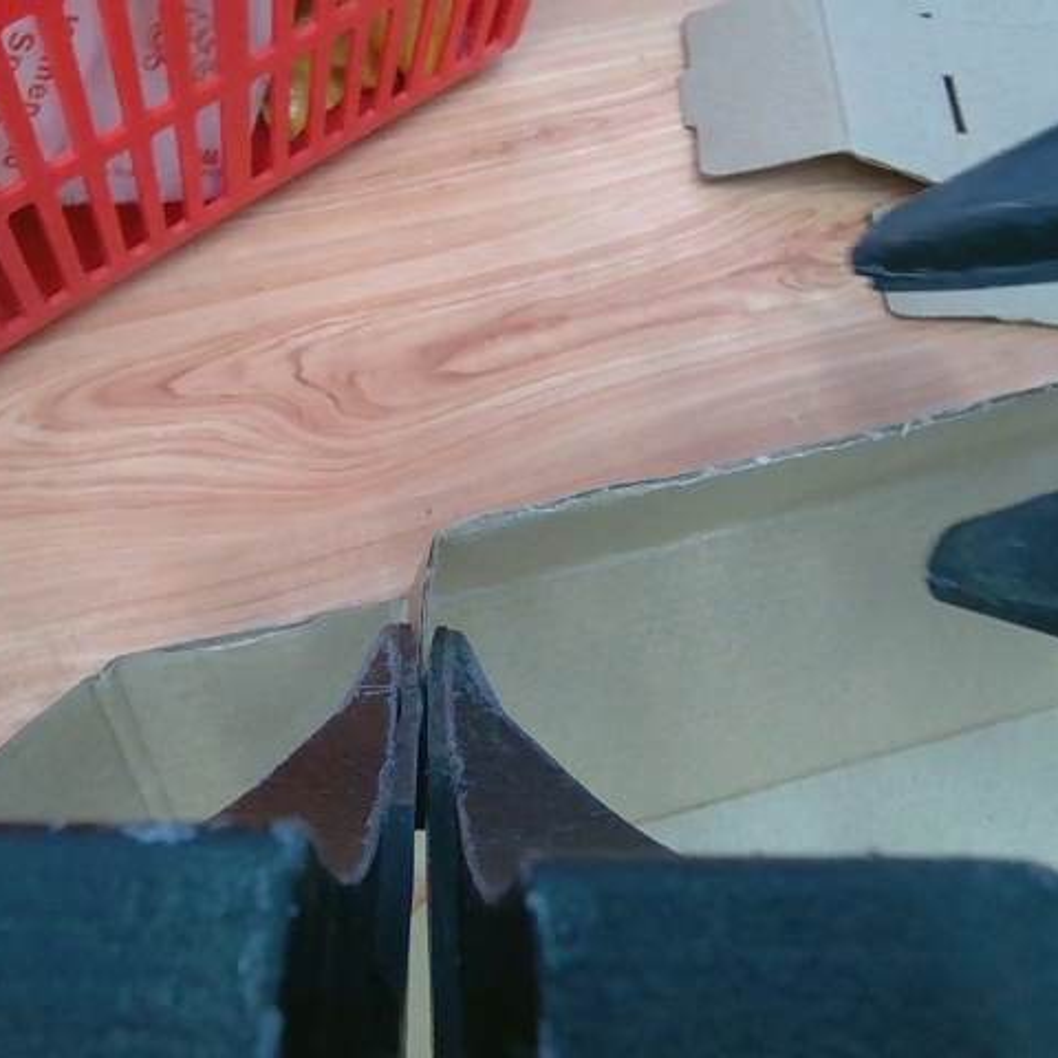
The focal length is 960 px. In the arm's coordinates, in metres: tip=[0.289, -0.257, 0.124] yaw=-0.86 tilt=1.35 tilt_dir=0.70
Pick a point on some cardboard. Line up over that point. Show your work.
Cardboard: pixel (898, 82)
Where the gripper would land: (400, 793)
Offset right in the image ≈ 0.177 m
Offset up in the image ≈ 0.258 m
Image right, in the arm's axes = (cos(yaw), sin(yaw)) = (cos(-0.86), sin(-0.86)) = (0.652, -0.758)
Image up, in the arm's axes = (-sin(yaw), cos(yaw)) = (0.758, 0.652)
Move = offset right × image right + offset up × image up = 0.177 × (0.652, -0.758) + 0.258 × (0.758, 0.652) = (0.311, 0.034) m
Target = tip + move = (0.289, -0.257) + (0.311, 0.034) = (0.600, -0.223) m
Length of the move = √(0.311² + 0.034²) = 0.313 m
Lined up to begin with (within 0.02 m)? 0.313 ≥ 0.02, so no
